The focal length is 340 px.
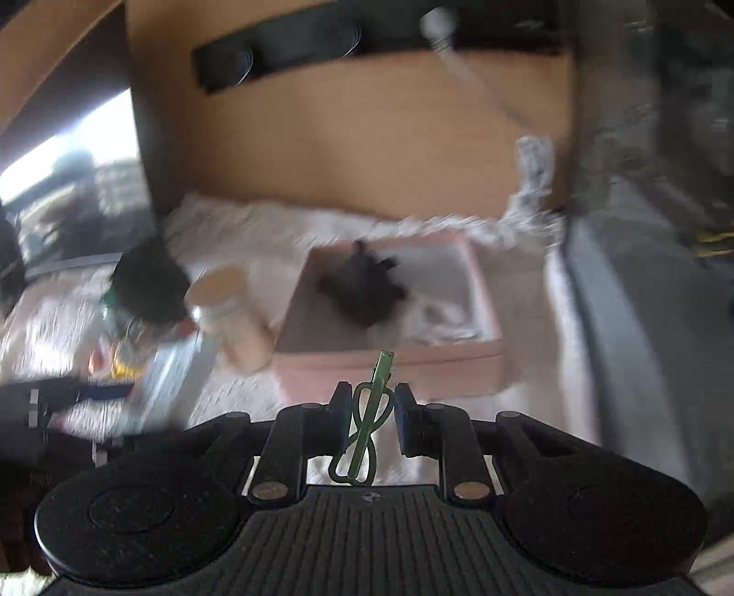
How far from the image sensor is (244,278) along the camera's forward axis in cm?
31.3

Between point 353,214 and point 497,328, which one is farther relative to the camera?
point 353,214

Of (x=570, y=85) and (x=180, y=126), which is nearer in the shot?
(x=570, y=85)

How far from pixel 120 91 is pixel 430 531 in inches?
21.33

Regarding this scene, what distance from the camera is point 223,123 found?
417mm

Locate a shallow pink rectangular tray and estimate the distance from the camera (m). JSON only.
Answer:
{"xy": [428, 371], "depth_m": 0.259}

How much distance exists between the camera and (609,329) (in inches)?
9.04

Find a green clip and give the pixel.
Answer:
(369,421)

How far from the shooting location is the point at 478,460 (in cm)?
6.6

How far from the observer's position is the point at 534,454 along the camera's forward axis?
0.215 feet

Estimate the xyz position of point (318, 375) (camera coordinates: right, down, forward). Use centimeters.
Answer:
(-4.4, 5.4, 27.3)

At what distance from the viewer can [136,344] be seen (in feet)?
1.12

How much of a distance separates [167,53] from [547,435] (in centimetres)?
63.9

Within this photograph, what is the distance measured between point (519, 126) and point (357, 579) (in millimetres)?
432

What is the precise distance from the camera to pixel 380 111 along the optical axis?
37.0cm

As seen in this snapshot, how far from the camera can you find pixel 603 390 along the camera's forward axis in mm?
210

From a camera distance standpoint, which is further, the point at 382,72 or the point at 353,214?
the point at 353,214

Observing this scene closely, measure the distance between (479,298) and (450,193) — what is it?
167 mm

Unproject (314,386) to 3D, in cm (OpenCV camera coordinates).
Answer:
(-4.9, 6.6, 28.2)

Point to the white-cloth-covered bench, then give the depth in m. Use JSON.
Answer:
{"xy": [239, 394], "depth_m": 0.330}
